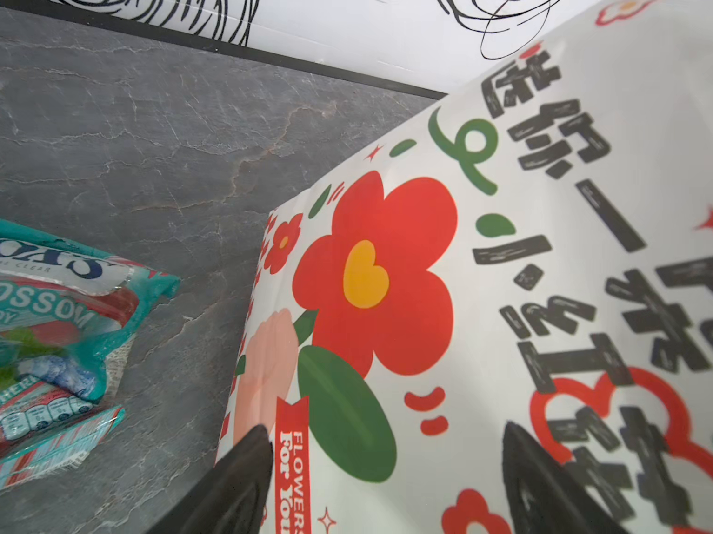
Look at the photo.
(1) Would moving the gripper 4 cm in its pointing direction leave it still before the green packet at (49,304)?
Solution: yes
